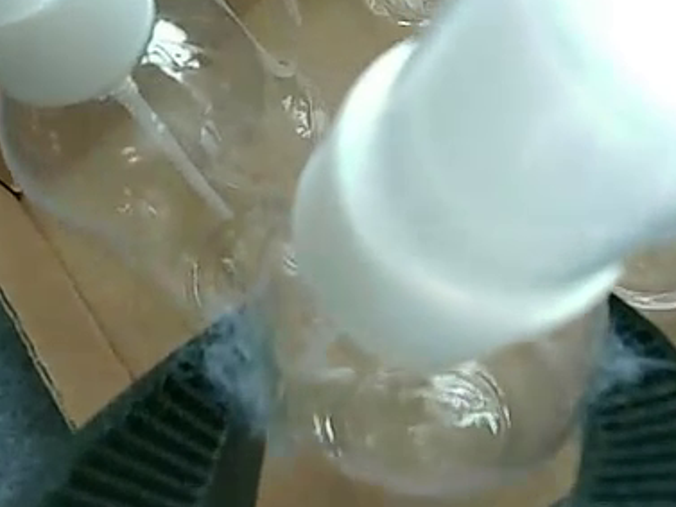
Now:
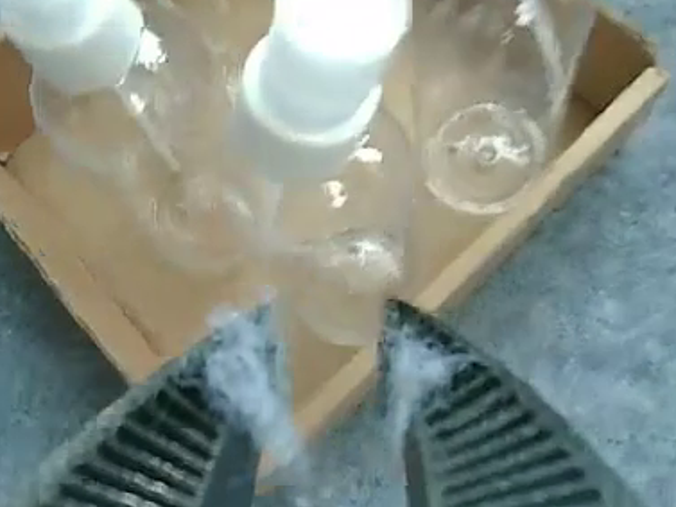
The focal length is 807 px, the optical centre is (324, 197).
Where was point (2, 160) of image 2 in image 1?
[16, 191]
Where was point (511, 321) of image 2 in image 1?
out of view
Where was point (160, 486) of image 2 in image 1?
on the gripper
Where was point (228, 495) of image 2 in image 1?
on the gripper
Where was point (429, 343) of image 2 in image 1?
on the gripper
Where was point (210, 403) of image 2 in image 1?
on the gripper
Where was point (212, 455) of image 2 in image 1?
on the gripper
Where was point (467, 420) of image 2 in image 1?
on the gripper
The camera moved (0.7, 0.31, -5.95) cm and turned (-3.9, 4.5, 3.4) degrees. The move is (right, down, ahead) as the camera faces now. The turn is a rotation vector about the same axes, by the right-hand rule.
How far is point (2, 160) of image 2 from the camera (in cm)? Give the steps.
Match in image 1: (16, 191)
Lens distortion: small
With the camera's turn undone = (16, 191) rotated by (3.9, -4.5, -3.4) degrees = (-61, 156)
Disparity in x = -61 - 2 = -63 px
Pixels from centre = -61 - 324 = -385 px
Depth = (focal length * move right - pixels from centre * move ahead) / disparity = (807 * 0.7 - (-385) * (-5.95)) / (-63) = (564.9 - 2290.75) / (-63) = -1725.85 / (-63) = 27.4 cm
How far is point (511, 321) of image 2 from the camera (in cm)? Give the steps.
Match in image 1: out of view, so can't triangulate
Estimated depth ≈ 23.0 cm
